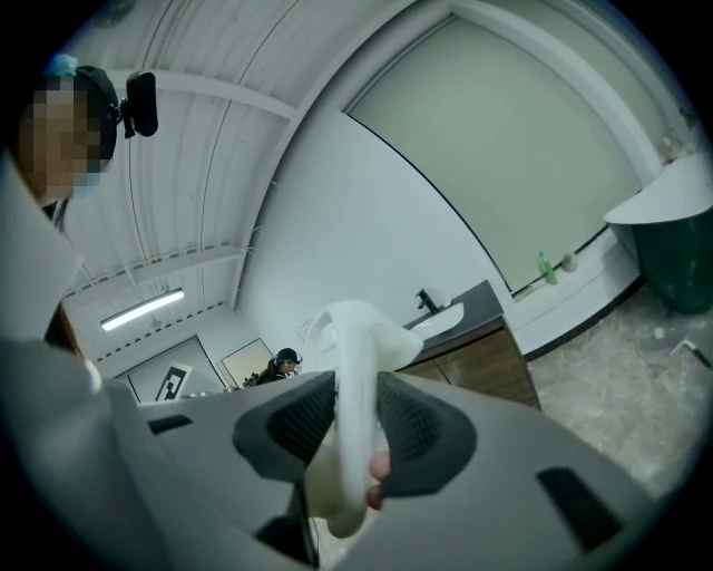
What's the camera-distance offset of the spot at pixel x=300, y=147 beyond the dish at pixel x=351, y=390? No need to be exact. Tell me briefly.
Approximately 1.2 m.

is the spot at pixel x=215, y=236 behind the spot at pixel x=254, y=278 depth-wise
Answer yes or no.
no

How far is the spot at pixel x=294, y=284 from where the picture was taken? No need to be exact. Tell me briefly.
Looks like 1.8 m.

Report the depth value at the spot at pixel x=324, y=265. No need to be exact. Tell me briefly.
About 1.5 m from the camera.

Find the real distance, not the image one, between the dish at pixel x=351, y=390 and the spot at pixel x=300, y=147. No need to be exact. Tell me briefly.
~1.9 m

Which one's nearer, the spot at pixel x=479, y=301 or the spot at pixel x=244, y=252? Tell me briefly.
It's the spot at pixel x=479, y=301.

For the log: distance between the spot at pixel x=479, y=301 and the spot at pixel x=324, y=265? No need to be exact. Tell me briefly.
1.2 m or so.

